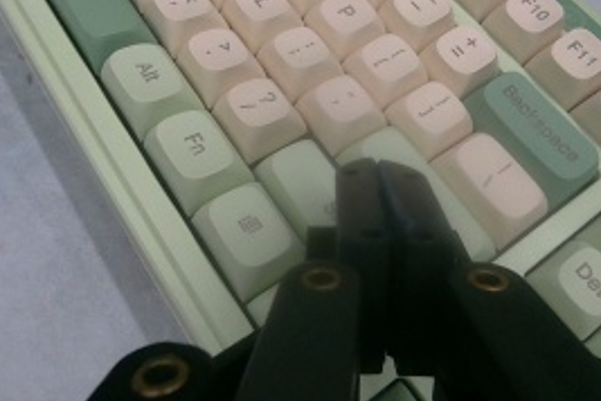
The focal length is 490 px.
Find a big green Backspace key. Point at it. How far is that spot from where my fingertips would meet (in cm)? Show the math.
Where the fingertips would meet: pixel (375, 217), depth ~ 11.2 cm
Big green Backspace key: pixel (534, 138), depth ~ 12.3 cm
Ahead = object depth - fingertip depth = 12.3 - 11.2 = 1.1 cm
Right of the fingertips ~ 4.1 cm
Down from the fingertips ~ -1.9 cm
Distance = sqrt(ahead**2 + right**2 + down**2) = sqrt(1.1**2 + 4.1**2 + (-1.9)**2) = 4.7 cm
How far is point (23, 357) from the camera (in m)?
0.110
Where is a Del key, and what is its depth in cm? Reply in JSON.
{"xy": [590, 282], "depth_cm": 11.0}
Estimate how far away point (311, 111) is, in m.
0.122
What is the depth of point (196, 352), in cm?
6.3
